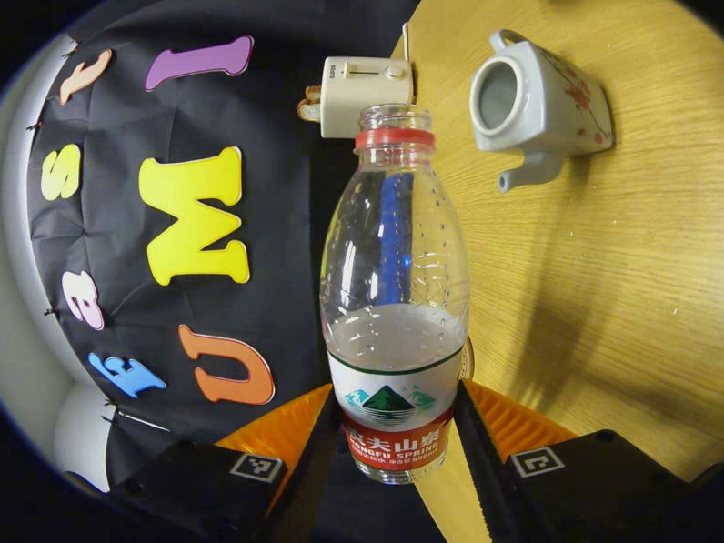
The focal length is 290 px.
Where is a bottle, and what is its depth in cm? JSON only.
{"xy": [395, 267], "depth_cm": 8.8}
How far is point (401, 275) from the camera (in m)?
0.09
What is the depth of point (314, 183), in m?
0.57
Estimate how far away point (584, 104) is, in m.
0.10
